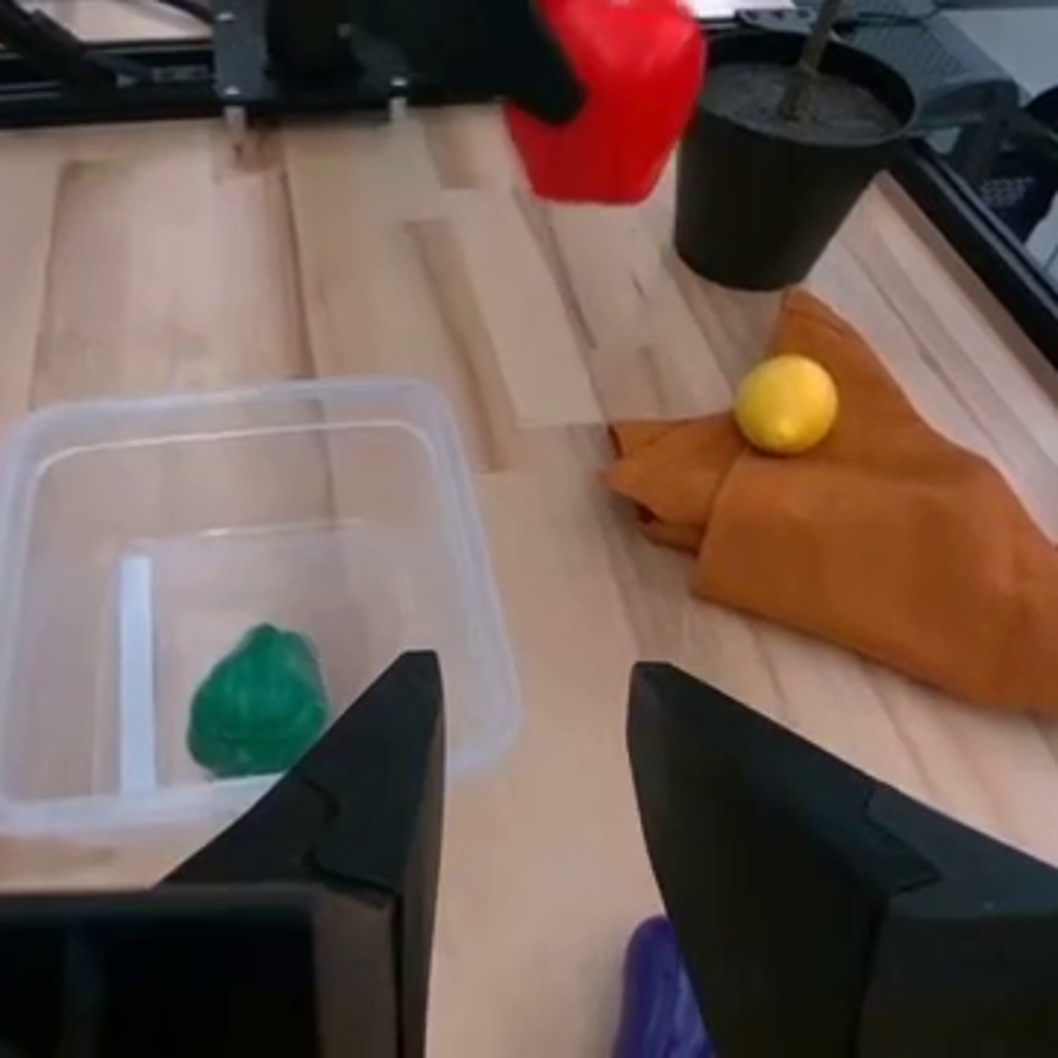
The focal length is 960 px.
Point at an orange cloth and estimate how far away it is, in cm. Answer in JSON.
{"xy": [868, 539], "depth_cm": 38.0}
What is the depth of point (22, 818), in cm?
26.1
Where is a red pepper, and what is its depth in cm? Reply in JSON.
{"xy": [595, 160], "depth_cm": 25.7}
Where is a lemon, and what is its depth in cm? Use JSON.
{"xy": [789, 395], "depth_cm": 42.7}
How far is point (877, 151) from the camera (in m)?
0.460
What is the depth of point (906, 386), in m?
0.495
